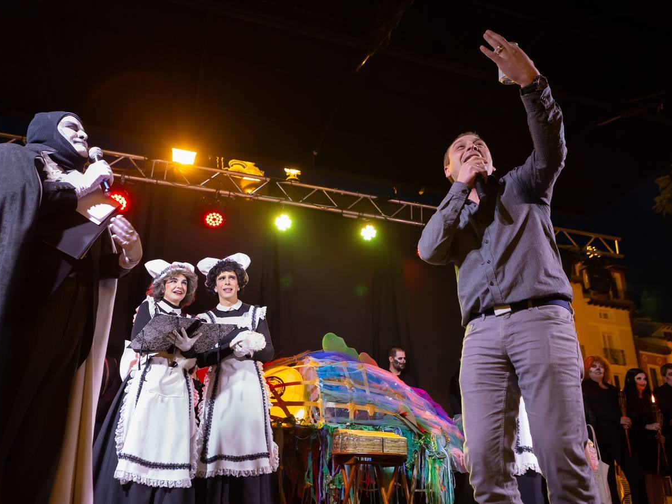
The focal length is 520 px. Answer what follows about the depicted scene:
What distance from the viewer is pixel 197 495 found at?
359 centimetres

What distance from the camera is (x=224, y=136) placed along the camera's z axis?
267 inches

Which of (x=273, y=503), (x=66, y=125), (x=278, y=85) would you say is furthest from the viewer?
(x=278, y=85)

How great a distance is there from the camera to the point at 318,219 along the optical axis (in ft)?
24.3

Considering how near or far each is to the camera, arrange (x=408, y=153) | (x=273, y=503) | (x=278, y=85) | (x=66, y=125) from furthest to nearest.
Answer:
(x=408, y=153)
(x=278, y=85)
(x=273, y=503)
(x=66, y=125)

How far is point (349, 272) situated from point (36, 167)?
5.73 metres

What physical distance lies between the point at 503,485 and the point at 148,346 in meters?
2.37

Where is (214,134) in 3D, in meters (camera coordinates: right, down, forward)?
(-1.59, -1.55, 6.74)

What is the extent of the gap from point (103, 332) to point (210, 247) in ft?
15.4

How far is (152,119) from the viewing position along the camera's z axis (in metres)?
6.47

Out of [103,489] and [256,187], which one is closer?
[103,489]

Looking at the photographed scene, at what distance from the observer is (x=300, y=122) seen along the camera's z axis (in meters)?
6.61

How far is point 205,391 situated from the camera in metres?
3.78

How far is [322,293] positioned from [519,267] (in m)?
5.14

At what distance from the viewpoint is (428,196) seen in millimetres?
8248

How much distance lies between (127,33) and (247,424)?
4.15 m

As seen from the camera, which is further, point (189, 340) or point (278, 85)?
point (278, 85)

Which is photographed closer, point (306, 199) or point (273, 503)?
point (273, 503)

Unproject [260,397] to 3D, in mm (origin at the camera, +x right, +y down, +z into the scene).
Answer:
(-554, 1069, 3779)

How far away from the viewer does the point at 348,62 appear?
5691 millimetres

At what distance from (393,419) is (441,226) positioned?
3464 millimetres

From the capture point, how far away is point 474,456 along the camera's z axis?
192 cm

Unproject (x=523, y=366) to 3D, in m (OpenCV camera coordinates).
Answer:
(0.67, 0.41, 1.84)
